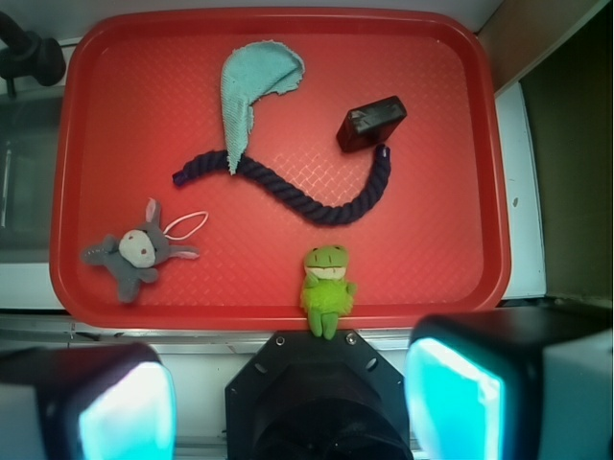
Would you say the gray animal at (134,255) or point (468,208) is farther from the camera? Point (468,208).
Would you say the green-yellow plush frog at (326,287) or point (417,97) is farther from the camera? Point (417,97).
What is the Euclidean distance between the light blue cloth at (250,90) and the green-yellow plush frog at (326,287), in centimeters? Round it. About 20cm.
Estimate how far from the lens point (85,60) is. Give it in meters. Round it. About 0.30m.
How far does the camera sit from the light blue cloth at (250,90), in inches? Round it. About 12in.
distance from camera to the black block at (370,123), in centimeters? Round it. About 27cm.
